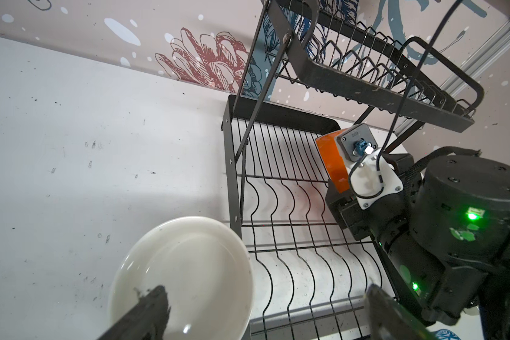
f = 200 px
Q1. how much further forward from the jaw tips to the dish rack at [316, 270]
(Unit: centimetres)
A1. around 17.3 cm

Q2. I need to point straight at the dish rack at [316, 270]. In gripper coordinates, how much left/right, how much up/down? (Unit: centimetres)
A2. 8.6 cm right, 19.0 cm down

